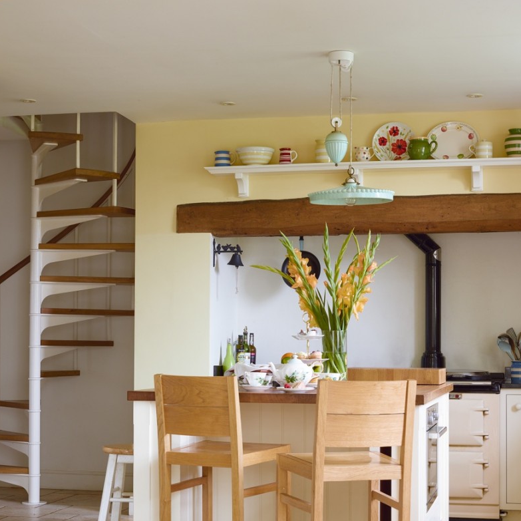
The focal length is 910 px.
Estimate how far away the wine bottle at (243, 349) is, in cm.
663.5
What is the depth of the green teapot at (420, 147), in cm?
580.1
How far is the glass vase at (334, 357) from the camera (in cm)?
445.7
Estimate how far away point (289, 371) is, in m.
4.184
